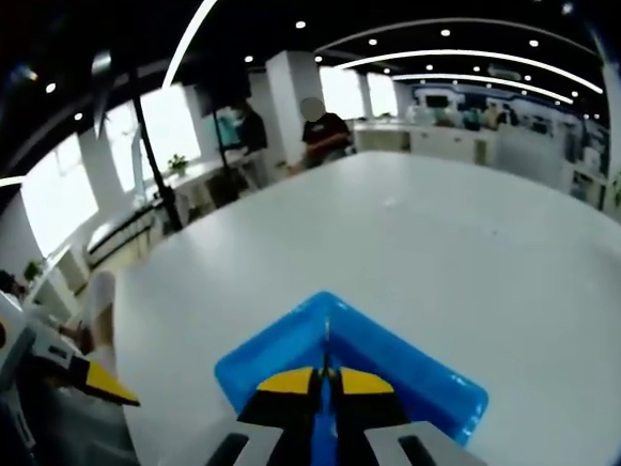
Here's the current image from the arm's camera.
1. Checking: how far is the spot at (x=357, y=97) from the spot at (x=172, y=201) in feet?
About 16.0 ft
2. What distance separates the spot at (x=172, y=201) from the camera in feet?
About 2.4 ft
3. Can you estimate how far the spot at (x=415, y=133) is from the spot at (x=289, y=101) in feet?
About 6.9 ft
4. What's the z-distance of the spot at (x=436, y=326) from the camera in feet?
About 0.6 ft
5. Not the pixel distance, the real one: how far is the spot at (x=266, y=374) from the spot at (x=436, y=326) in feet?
About 0.6 ft
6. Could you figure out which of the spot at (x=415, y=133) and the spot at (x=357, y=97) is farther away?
The spot at (x=357, y=97)
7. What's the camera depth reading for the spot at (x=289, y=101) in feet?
About 10.6 ft
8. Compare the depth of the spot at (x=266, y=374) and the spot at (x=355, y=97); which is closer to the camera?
The spot at (x=266, y=374)
